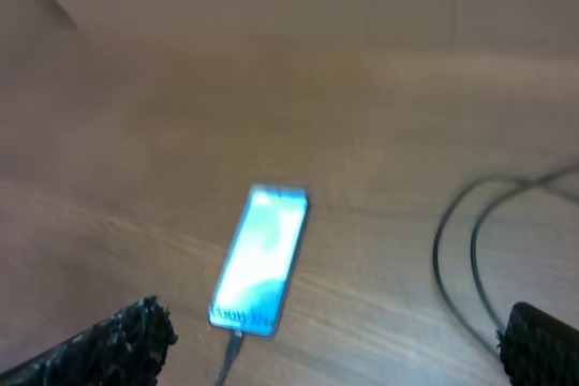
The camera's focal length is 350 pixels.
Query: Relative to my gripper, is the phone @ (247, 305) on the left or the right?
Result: left
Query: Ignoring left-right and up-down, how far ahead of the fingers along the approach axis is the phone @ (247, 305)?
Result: 203mm
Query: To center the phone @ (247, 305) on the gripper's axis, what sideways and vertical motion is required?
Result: 96mm to the left, then 183mm down
